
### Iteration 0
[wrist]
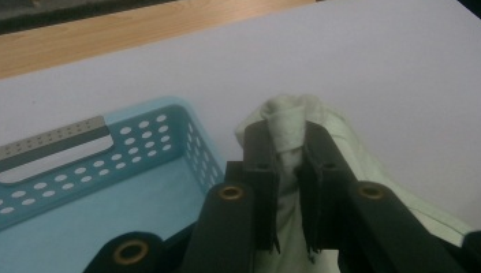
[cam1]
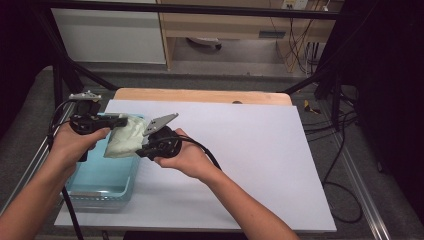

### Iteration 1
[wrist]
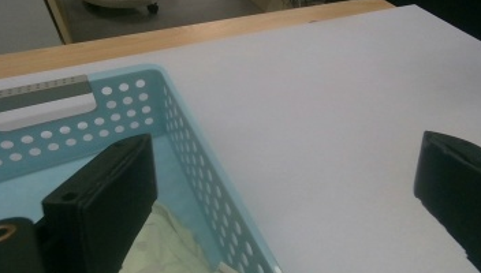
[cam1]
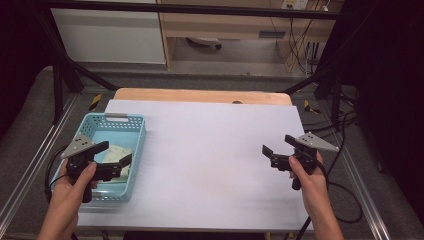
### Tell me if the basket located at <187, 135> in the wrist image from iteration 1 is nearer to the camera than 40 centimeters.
Yes.

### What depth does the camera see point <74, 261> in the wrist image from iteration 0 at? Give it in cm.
Depth: 25.0 centimeters.

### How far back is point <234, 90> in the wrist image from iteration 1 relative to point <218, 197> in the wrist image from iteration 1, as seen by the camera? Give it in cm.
Point <234, 90> in the wrist image from iteration 1 is farther by 17.9 centimeters.

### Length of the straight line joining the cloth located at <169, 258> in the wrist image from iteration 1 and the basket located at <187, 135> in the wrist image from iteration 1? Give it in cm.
The distance is about 9.4 centimeters.

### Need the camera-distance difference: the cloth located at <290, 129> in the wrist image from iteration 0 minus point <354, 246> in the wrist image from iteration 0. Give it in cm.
Something like 3.0 centimeters.

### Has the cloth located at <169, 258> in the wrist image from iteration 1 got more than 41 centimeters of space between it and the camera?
No.

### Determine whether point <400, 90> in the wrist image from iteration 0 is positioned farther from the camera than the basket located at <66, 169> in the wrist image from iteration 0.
Yes.

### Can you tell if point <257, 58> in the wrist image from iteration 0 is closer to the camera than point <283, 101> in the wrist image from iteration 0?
No.

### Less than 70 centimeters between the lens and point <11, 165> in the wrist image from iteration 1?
Yes.

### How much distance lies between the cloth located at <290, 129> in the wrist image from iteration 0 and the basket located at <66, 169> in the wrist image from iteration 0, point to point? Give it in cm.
Around 21.5 centimeters, point to point.

